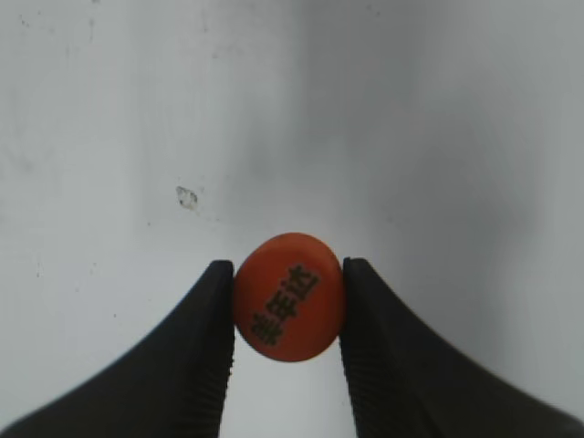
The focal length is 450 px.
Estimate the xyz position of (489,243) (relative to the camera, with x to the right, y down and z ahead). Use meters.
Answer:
(0.070, 0.015, 0.161)

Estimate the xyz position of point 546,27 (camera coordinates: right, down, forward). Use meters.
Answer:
(0.083, -0.058, 0.149)

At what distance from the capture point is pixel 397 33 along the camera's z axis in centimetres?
15.1

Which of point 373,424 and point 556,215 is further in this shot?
point 556,215

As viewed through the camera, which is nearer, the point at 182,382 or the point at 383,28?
the point at 182,382

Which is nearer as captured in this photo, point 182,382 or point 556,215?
point 182,382

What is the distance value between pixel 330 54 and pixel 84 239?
112 millimetres

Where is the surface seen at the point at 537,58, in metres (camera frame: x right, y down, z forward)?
(0.081, -0.048, 0.150)

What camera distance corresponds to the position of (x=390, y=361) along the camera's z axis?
74mm

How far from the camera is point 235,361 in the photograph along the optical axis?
173 millimetres

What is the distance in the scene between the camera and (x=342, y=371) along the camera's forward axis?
0.17 meters

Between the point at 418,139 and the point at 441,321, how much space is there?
68mm

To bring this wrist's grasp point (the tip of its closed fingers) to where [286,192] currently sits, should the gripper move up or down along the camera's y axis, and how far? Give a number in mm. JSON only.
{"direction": "up", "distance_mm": 29}

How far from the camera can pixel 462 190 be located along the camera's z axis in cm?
15.8

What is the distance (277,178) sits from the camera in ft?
0.53

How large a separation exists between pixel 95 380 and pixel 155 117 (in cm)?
10.9

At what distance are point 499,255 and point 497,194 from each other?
0.072 ft

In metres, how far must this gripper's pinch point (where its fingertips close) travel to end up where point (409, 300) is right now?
0.06

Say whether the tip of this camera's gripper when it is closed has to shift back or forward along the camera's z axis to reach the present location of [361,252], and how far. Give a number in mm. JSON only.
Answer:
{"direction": "forward", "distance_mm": 42}

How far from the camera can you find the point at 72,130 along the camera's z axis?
162 millimetres

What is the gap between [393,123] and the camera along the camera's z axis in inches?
6.14

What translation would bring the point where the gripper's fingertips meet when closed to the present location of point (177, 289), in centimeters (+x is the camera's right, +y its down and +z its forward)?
(-4.3, 0.8, 4.8)

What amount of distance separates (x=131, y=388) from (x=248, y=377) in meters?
0.11

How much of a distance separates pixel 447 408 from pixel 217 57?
0.13m

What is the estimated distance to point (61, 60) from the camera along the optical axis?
158 millimetres
